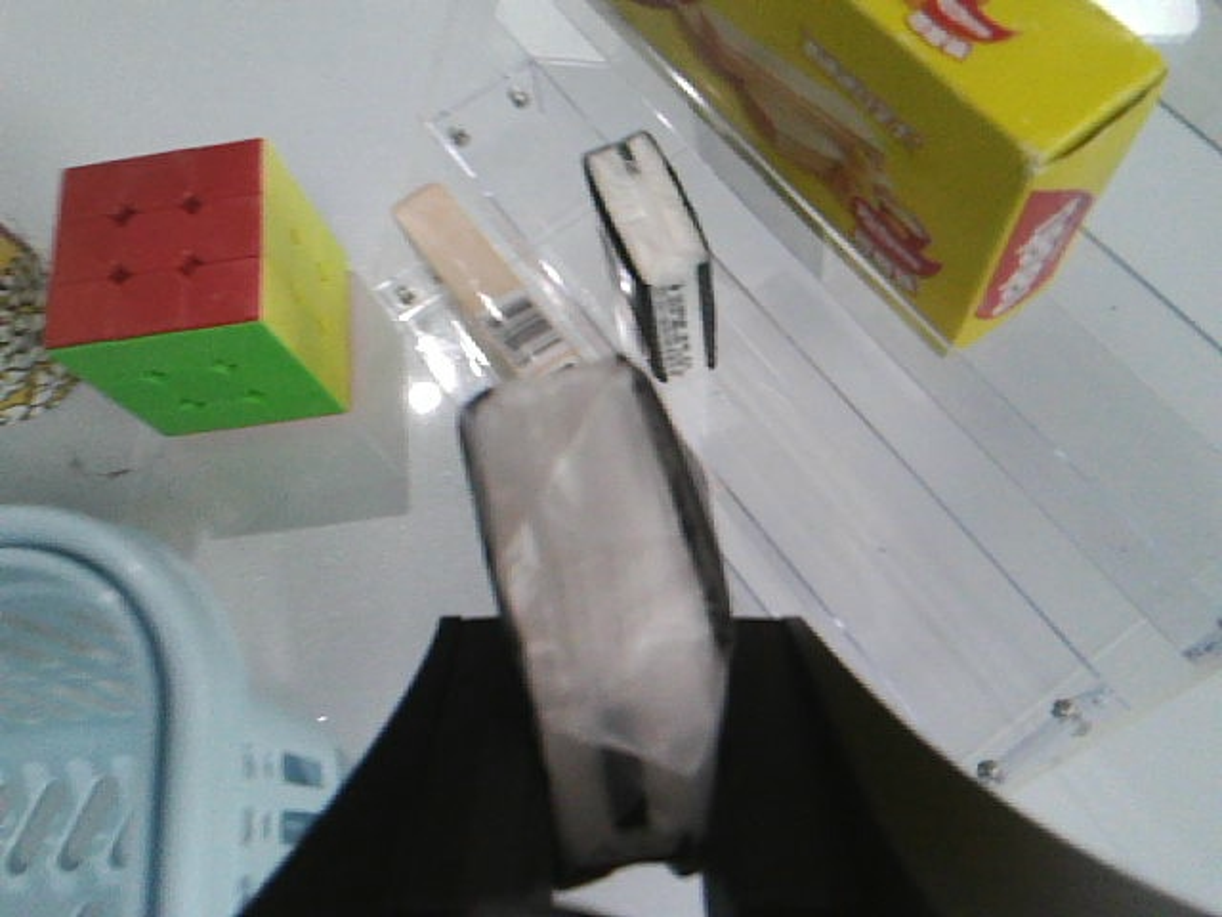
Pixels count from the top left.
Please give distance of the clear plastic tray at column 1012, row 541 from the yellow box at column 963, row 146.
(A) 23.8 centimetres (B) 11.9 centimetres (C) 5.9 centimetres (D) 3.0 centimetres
A

